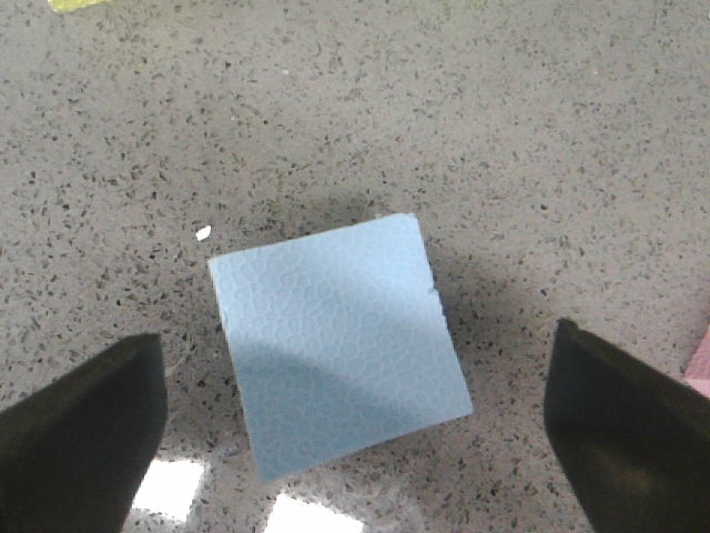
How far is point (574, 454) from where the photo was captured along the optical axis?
9.1 centimetres

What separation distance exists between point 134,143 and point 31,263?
0.055 metres

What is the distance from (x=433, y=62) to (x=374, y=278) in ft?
0.409

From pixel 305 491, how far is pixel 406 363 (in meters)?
0.079

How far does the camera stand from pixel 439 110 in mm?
231

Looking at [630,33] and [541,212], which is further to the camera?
[630,33]

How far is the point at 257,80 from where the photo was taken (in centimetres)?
21.9

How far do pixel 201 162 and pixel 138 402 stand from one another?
0.440ft

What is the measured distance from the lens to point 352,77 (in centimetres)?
22.7

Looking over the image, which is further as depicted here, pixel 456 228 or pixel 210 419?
pixel 456 228

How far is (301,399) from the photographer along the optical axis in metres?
0.141

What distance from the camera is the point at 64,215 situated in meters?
0.196

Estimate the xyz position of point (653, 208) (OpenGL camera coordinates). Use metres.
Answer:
(0.131, 0.015, -0.242)

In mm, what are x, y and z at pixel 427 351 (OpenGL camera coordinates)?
(20, -30, -149)

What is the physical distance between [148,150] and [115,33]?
0.048m

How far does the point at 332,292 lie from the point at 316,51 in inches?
4.78

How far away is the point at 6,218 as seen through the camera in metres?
0.192

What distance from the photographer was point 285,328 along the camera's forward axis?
143 millimetres

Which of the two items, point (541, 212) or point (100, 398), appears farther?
point (541, 212)

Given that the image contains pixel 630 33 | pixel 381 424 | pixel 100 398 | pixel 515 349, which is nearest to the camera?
pixel 100 398

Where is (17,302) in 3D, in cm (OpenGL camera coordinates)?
(-11.6, -2.1, -18.8)

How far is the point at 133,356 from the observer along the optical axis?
8.8 centimetres

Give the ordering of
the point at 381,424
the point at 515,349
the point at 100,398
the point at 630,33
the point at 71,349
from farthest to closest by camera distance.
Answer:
the point at 630,33 > the point at 515,349 > the point at 71,349 > the point at 381,424 > the point at 100,398
